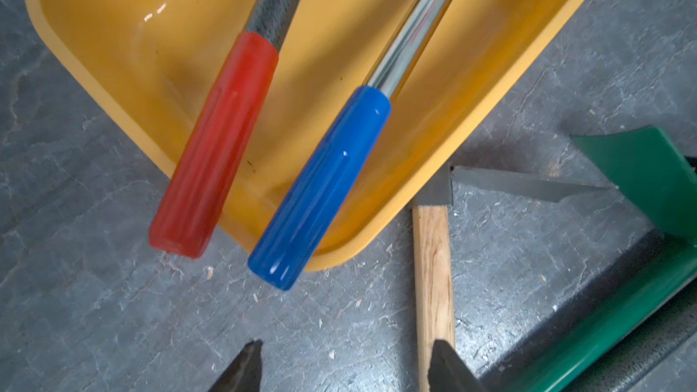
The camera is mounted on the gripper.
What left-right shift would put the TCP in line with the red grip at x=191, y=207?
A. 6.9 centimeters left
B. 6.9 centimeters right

A.

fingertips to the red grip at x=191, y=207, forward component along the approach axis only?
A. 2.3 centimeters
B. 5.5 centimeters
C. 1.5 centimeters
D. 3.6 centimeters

B.

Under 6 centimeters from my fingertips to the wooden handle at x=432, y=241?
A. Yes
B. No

B.

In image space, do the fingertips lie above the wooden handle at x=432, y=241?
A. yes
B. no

B.

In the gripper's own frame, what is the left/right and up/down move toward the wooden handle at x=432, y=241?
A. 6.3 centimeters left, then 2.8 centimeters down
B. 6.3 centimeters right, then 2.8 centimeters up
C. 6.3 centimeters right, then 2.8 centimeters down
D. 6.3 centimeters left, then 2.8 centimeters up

C.

